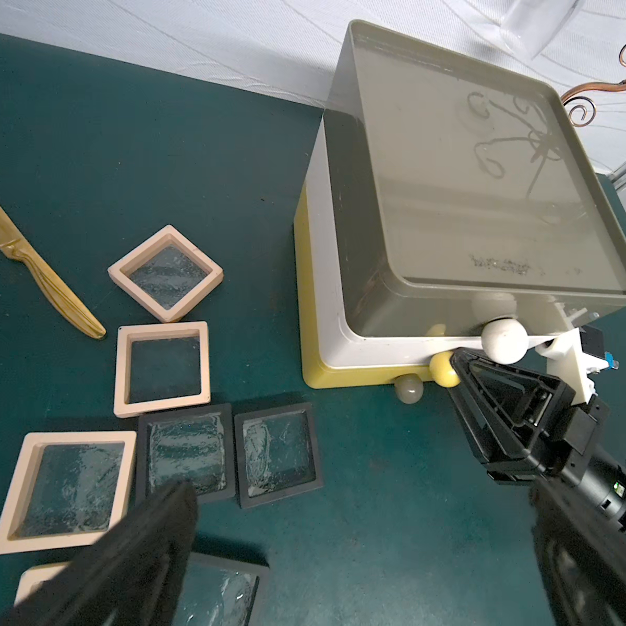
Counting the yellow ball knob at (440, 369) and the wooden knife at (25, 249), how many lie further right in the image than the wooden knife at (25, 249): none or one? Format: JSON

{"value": "one"}

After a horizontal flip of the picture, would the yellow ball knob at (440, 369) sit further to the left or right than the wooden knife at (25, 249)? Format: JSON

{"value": "left"}

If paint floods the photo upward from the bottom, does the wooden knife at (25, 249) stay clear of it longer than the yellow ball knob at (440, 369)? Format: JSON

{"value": "yes"}

